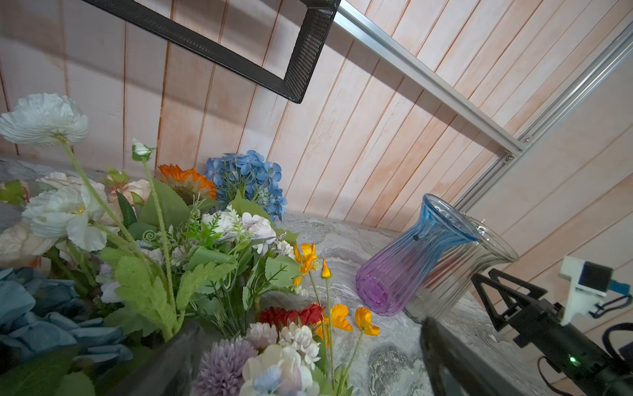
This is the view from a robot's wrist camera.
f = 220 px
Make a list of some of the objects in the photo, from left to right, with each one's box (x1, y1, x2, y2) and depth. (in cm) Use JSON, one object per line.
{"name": "white artificial flower", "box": [22, 185, 106, 251], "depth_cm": 20.4}
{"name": "white artificial flower", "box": [95, 263, 124, 304], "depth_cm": 20.9}
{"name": "white artificial flower", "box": [140, 248, 164, 267], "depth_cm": 23.8}
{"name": "orange artificial flower", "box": [159, 164, 217, 205], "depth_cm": 36.6}
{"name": "purple artificial flower", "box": [194, 338, 258, 396], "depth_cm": 17.5}
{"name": "white artificial flower", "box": [239, 344, 320, 396], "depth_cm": 17.0}
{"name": "white artificial flower", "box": [247, 322, 278, 349], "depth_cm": 23.1}
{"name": "white artificial flower", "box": [276, 241, 296, 260], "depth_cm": 34.5}
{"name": "white artificial flower", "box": [279, 323, 320, 370], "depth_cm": 21.1}
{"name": "yellow artificial flower", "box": [293, 243, 317, 286], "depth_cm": 34.0}
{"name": "red artificial flower", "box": [297, 303, 324, 326], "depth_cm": 28.3}
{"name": "yellow artificial flower", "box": [331, 304, 353, 332], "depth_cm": 35.4}
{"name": "yellow artificial flower", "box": [355, 307, 380, 336], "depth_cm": 37.4}
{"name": "blue and purple glass vase", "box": [356, 194, 479, 316], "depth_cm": 40.5}

